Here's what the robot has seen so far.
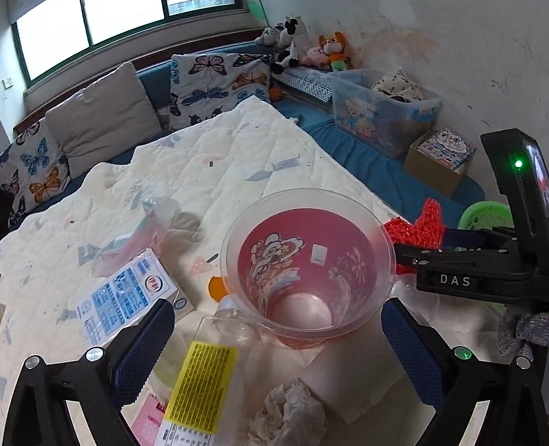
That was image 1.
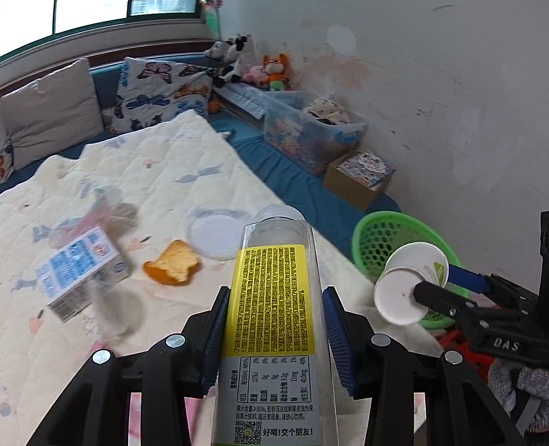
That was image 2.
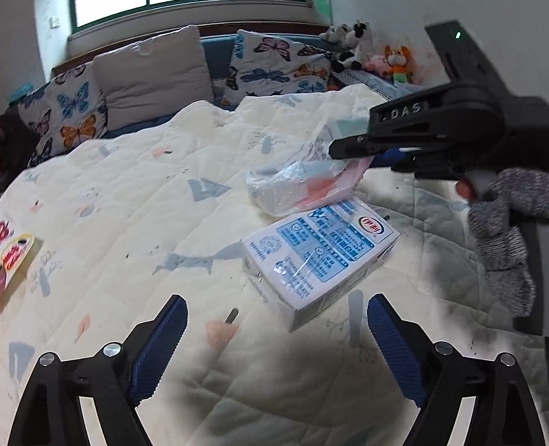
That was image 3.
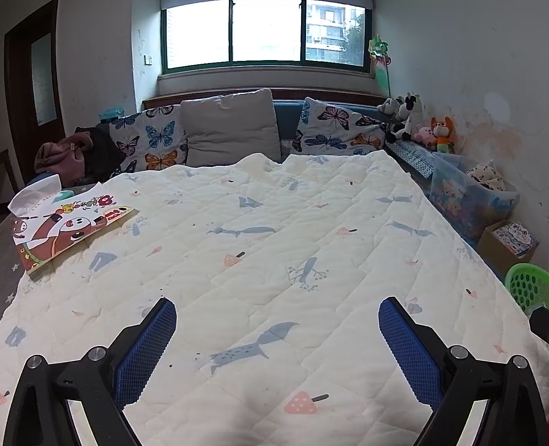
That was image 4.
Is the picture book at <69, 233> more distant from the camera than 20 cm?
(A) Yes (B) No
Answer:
(A)
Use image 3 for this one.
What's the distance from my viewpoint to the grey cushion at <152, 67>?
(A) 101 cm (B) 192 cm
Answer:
(A)
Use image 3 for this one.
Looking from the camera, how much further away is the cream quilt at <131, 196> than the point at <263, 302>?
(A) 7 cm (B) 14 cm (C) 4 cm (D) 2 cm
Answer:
(A)
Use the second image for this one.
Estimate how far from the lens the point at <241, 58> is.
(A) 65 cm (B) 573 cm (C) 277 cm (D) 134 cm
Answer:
(D)
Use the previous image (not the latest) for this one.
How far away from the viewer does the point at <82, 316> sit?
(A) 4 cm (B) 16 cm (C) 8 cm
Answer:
(B)
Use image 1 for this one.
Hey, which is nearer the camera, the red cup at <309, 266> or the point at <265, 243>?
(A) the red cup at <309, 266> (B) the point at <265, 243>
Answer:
(B)
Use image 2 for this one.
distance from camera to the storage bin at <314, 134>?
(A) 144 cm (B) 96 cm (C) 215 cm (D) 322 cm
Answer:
(B)
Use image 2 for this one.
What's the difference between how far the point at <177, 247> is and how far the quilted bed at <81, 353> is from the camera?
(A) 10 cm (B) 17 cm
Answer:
(A)
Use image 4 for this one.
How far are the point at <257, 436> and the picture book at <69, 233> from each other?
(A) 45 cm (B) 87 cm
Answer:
(A)
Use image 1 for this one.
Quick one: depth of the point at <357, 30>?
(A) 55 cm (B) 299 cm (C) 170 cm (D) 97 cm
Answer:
(D)
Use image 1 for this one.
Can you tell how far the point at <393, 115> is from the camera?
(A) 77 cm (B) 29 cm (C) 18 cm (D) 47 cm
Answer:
(A)
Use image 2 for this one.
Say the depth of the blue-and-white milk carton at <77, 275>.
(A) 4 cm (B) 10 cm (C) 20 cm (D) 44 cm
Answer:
(C)
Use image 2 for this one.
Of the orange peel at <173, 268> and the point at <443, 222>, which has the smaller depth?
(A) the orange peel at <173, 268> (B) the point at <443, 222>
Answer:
(A)
